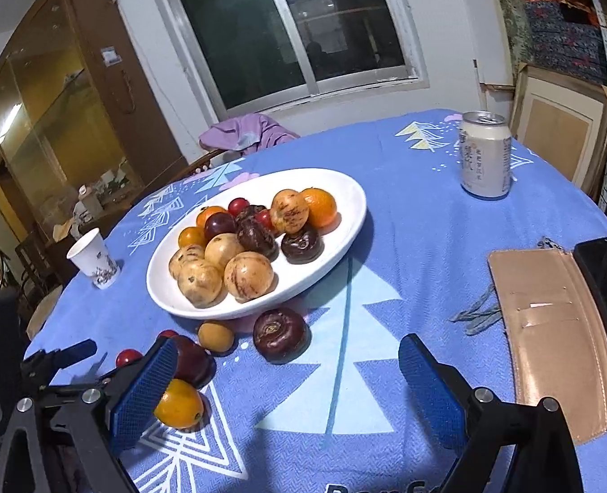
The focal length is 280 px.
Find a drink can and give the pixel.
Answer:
[485, 156]

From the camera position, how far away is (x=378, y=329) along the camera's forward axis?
0.190m

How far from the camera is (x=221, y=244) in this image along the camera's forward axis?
0.858ft

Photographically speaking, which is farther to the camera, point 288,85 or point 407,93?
point 288,85

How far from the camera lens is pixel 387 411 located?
14.0cm

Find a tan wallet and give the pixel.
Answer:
[557, 335]

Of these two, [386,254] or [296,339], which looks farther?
[386,254]

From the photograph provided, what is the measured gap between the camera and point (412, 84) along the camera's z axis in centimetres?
112.9

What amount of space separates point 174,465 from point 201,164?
1226 millimetres

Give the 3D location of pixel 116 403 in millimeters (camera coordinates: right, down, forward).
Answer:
(-54, 45, 57)

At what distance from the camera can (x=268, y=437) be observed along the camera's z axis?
146 millimetres

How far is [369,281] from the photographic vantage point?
9.00 inches

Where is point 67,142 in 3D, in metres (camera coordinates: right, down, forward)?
(-1.286, -0.603, 1.027)

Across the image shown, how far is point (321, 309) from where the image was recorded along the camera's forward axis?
0.222 meters

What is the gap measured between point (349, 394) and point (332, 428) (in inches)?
0.99

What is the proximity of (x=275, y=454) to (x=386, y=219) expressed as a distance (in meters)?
0.245

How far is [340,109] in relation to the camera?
1.259 meters

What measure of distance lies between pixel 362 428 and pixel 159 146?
151.5 cm

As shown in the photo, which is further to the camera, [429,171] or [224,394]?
[429,171]
